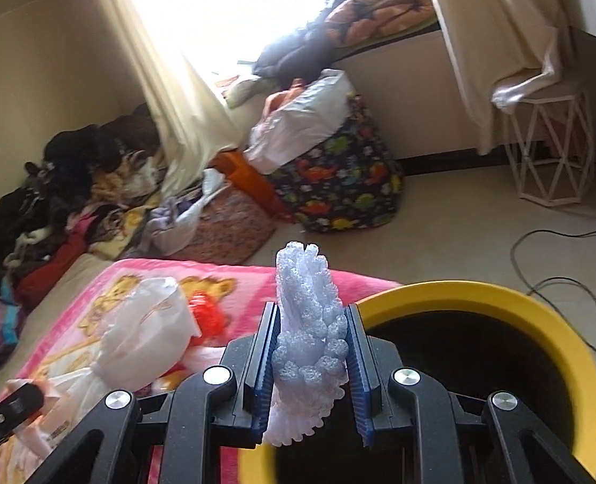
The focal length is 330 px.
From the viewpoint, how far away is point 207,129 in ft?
5.83

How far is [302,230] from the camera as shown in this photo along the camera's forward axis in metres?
1.61

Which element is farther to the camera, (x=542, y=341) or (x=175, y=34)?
(x=175, y=34)

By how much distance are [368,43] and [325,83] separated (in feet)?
1.00

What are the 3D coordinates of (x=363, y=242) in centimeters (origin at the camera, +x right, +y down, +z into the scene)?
(26.4, 0.1, 130.9)

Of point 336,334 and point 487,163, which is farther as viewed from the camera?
point 487,163

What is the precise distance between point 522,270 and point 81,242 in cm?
205.4

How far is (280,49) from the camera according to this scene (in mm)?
1443

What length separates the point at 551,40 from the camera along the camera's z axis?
0.61 meters

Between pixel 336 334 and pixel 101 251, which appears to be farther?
pixel 101 251

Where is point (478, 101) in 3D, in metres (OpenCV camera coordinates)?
(0.644, -0.501, 0.962)

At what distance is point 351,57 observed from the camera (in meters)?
1.26

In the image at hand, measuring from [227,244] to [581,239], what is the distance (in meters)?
1.47

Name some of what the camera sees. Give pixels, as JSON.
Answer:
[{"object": "white foam net", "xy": [309, 325]}]

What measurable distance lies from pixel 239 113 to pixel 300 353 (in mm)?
1863

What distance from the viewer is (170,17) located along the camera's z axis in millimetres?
1505

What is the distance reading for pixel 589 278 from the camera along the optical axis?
63.6 centimetres

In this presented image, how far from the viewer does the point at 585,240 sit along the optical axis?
723 mm
